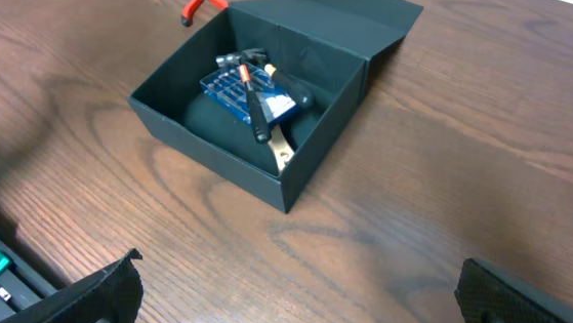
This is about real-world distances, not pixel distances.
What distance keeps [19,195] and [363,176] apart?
401 mm

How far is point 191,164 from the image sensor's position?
1.323ft

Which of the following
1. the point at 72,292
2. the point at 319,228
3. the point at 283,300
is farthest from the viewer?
the point at 319,228

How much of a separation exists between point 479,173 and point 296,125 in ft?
0.732

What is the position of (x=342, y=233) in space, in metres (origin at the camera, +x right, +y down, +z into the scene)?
(0.060, 0.076, 0.351)

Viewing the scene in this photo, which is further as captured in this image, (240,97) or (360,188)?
(240,97)

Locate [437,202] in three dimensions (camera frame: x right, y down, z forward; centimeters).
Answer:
(16.8, 4.6, 36.4)

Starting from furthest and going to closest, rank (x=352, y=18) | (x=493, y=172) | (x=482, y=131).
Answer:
(x=352, y=18)
(x=482, y=131)
(x=493, y=172)

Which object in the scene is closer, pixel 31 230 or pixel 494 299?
pixel 494 299

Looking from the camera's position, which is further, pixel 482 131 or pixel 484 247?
pixel 482 131

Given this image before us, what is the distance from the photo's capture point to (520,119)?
0.415 m

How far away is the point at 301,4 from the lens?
51.4 cm

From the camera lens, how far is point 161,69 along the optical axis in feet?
1.243

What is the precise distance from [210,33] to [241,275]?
29.5 cm

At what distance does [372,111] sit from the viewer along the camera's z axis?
0.432m

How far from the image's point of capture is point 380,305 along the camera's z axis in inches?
12.34

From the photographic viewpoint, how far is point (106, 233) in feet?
1.198

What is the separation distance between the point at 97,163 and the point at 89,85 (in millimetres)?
137

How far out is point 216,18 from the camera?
42.2cm

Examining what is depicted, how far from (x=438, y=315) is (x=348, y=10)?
0.456 meters

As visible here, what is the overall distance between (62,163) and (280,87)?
11.18 inches

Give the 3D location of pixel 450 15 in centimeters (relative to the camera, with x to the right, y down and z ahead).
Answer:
(26.2, -23.2, 52.1)

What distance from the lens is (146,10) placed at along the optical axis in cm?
56.0
